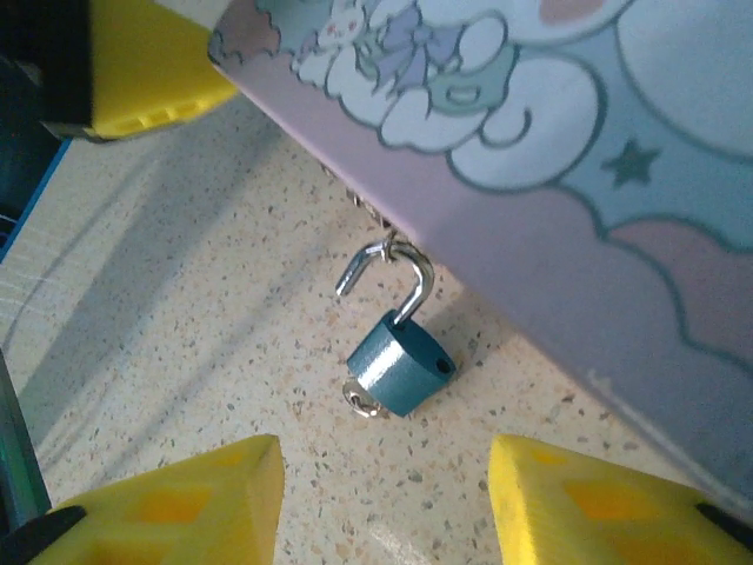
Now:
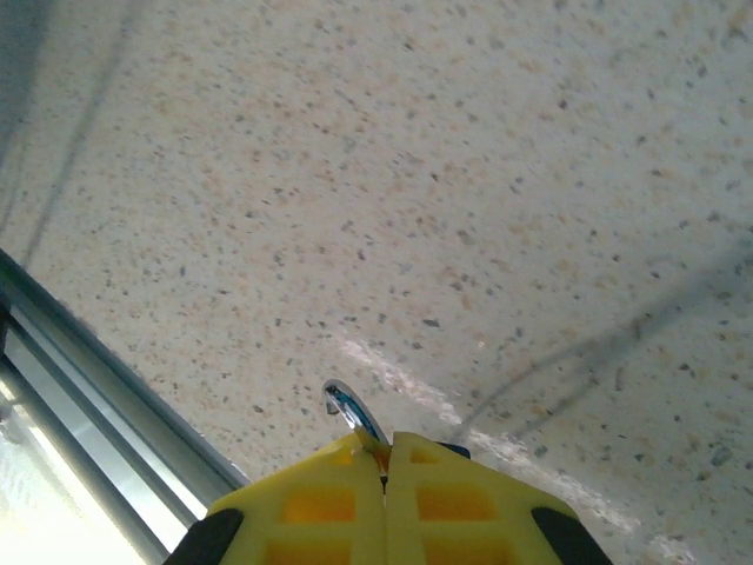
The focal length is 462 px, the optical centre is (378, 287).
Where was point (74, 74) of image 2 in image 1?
[196, 322]
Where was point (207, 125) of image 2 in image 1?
[361, 463]
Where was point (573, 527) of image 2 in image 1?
on the gripper
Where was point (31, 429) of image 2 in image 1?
out of view
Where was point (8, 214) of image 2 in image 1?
[69, 447]
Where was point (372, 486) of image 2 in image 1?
on the gripper
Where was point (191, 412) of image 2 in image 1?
out of view
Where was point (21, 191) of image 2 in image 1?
[93, 426]
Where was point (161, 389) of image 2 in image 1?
out of view
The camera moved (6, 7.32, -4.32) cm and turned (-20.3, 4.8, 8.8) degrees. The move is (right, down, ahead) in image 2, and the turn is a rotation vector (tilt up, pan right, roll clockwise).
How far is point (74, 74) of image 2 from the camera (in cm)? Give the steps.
Same point in image 1: (196, 322)
Lens distortion: small
Without the rotation = (196, 322) rotated by (20.3, -4.8, -8.8) degrees = (139, 187)
Shift in y = 187 - 74 = 113 px
Pixels from centre = 187 - 287 = -100 px
Depth = (focal length · move down - pixels from centre · move ahead) / shift = (462 · 7.32 - (-100) · (-4.32)) / 113 = (3381.84 - 432) / 113 = 2949.84 / 113 = 26.1 cm
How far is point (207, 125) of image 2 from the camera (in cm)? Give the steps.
Same point in image 1: (361, 463)
Lens distortion: small
Without the rotation = (361, 463) rotated by (20.3, -4.8, -8.8) degrees = (338, 296)
Shift in y = 296 - 125 = 171 px
Pixels from centre = 296 - 287 = 9 px
Depth = (focal length · move down - pixels from centre · move ahead) / shift = (462 · 7.32 - 9 · (-4.32)) / 171 = (3381.84 - (-38.88)) / 171 = 3420.72 / 171 = 20.0 cm
